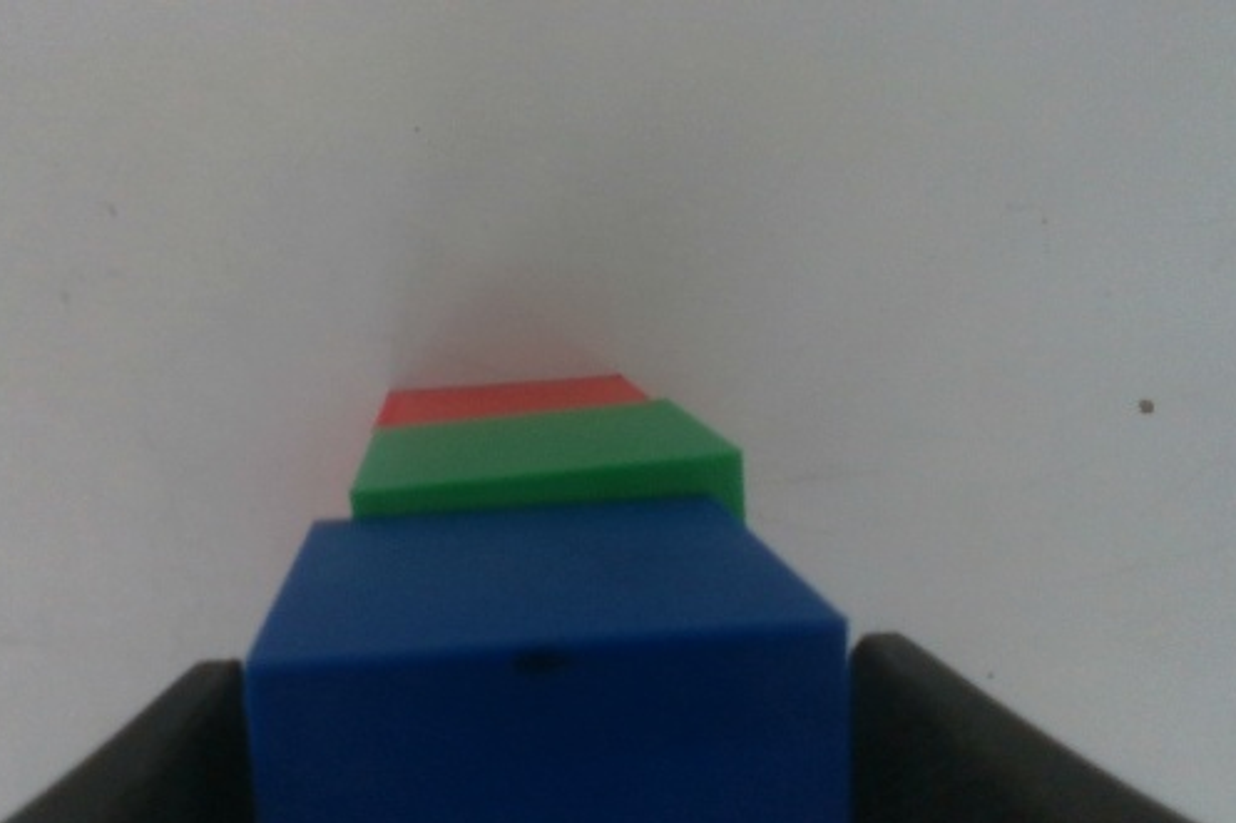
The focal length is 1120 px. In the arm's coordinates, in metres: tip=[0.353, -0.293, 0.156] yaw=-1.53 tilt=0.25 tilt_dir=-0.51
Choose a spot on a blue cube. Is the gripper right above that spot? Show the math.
Blue cube: pixel (545, 722)
Going straight down, the gripper lands at: (561, 741)
Error right in the image ≈ -0.002 m
Error up in the image ≈ 0.004 m
Image right, in the arm's axes = (cos(yaw), sin(yaw)) = (cos(-1.53), sin(-1.53)) = (0.041, -0.999)
Image up, in the arm's axes = (-sin(yaw), cos(yaw)) = (0.999, 0.041)
Move = error right · image right + error up · image up = -0.002 · (0.041, -0.999) + 0.004 · (0.999, 0.041) = (0.004, 0.002) m
Goal = tip + move = (0.353, -0.293) + (0.004, 0.002) = (0.357, -0.291) m
Distance to move = √(0.004² + 0.002²) = 0.004 m
Lined up (within 0.02 m)? 0.004 < 0.02, so yes
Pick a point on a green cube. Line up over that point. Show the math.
Green cube: pixel (550, 461)
Going straight down, the gripper lands at: (561, 741)
Error right in the image ≈ 0.009 m
Error up in the image ≈ 0.020 m
Image right, in the arm's axes = (cos(yaw), sin(yaw)) = (cos(-1.53), sin(-1.53)) = (0.041, -0.999)
Image up, in the arm's axes = (-sin(yaw), cos(yaw)) = (0.999, 0.041)
Move = error right · image right + error up · image up = 0.009 · (0.041, -0.999) + 0.020 · (0.999, 0.041) = (0.020, -0.008) m
Goal = tip + move = (0.353, -0.293) + (0.020, -0.008) = (0.373, -0.301) m
Distance to move = √(0.020² + (-0.008)²) = 0.022 m
Lined up before the move (within 0.02 m)? 0.022 ≥ 0.02, so no
